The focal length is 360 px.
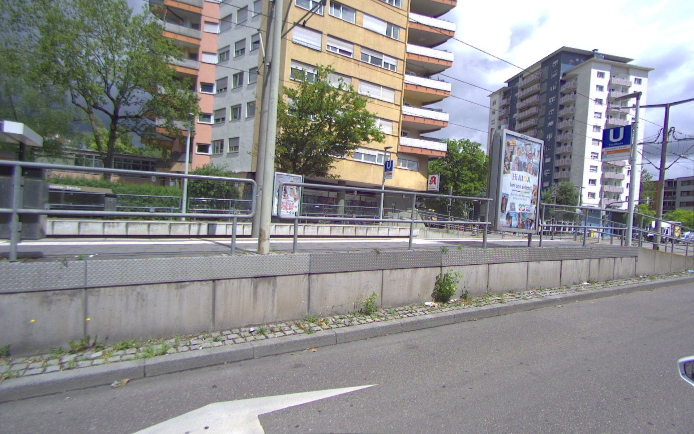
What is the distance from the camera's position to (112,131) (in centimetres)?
2500

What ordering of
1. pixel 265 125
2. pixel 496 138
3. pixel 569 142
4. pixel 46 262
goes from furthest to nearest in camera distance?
pixel 569 142
pixel 496 138
pixel 265 125
pixel 46 262

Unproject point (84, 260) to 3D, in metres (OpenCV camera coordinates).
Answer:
(-2.58, 0.38, 3.47)

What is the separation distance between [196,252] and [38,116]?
34.1 meters

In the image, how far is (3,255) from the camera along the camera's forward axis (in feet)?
10.8

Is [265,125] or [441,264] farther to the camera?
[441,264]

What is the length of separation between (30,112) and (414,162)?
32426mm

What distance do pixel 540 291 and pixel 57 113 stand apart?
113ft

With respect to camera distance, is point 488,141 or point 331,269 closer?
point 331,269

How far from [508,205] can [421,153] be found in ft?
92.7

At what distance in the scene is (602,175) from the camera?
3060 inches

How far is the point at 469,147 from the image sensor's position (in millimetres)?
42468

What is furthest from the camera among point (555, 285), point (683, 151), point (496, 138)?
point (683, 151)

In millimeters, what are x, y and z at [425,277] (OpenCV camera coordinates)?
(1246, 914, 5808)

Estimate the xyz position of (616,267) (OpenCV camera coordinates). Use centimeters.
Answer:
(691, 120, 922)

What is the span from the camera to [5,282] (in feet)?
10.3

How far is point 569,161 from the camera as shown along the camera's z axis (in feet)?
260

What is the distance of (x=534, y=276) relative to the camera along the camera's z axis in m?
7.36

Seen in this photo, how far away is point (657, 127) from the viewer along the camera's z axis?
80.0 feet

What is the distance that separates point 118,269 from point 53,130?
31107 mm

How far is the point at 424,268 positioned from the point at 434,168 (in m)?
36.9

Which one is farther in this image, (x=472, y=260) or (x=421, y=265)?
(x=472, y=260)

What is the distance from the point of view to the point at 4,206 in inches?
129
